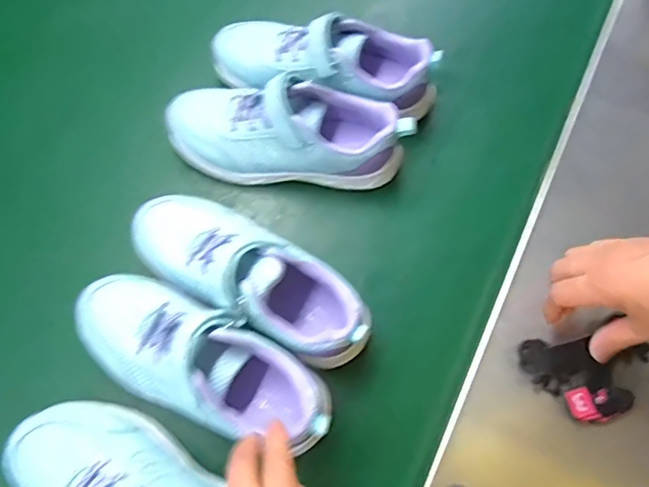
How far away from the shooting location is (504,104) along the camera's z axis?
56.8cm

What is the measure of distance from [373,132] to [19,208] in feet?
2.464

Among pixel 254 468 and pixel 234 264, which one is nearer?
pixel 254 468

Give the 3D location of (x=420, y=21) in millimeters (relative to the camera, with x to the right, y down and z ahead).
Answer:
(126, -291, 635)

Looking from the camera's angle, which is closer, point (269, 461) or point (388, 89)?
point (269, 461)

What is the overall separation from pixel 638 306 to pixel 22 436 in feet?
1.546

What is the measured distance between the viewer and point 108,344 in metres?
0.425

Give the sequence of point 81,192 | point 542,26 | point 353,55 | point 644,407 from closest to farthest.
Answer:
point 353,55 < point 644,407 < point 542,26 < point 81,192

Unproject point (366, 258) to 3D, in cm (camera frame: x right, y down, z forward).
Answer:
(4.2, 1.5, 48.8)

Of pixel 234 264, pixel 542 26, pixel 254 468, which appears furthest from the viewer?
pixel 542 26

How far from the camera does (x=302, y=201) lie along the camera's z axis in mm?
500

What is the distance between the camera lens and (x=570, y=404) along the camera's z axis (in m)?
0.413

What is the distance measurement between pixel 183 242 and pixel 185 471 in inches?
7.64

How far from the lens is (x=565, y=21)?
23.89 inches

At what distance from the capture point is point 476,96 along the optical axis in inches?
22.28

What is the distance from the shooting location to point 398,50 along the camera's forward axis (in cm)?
50.8

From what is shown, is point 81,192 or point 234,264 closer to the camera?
point 234,264

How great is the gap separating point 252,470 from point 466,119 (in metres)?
0.438

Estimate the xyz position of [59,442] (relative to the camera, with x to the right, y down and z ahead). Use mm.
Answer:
(-213, 160, 389)

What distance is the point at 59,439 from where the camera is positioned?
390 millimetres

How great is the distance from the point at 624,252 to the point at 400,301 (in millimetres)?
198

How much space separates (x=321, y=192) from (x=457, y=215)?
15.1cm

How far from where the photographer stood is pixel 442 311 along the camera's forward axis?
0.488m
